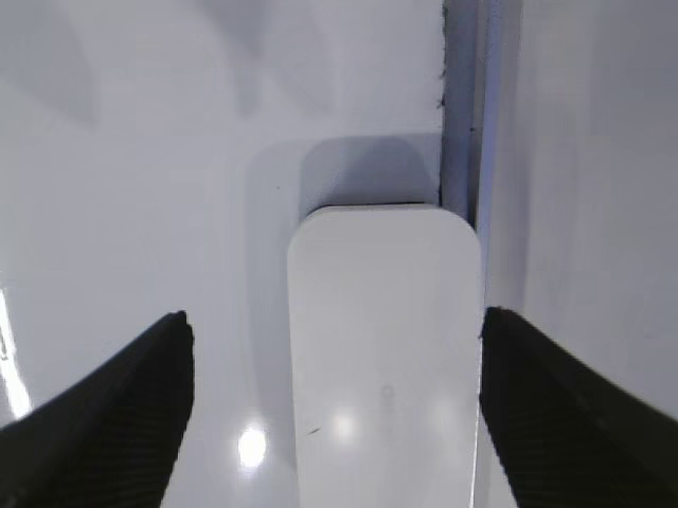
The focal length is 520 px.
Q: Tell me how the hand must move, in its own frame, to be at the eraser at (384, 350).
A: 17 mm to the right, then 35 mm down, then 43 mm forward.
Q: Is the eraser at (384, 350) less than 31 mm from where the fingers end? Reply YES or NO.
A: NO.
